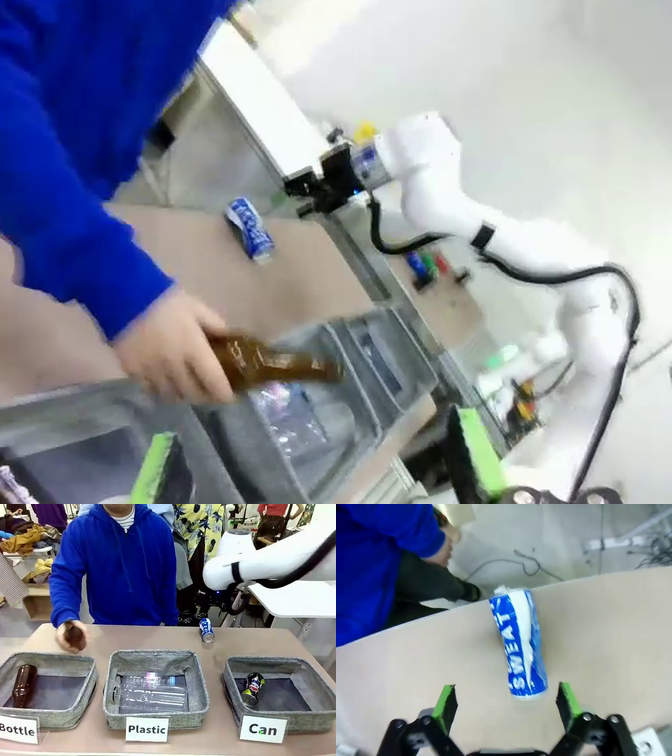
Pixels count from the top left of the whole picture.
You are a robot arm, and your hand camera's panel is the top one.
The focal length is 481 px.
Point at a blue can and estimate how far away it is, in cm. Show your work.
Location: (251, 228)
Endpoints: (233, 200), (267, 259)
Span in the image = √((267 - 233)² + (259 - 200)²) = 68 px
Actual span ≈ 13.9 cm
Distance = focal length × actual span / span in the image = 481 × 13.9 / 68 = 98.3 cm
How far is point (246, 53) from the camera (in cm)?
187.0
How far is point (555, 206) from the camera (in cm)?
296.9
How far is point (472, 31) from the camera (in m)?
2.451
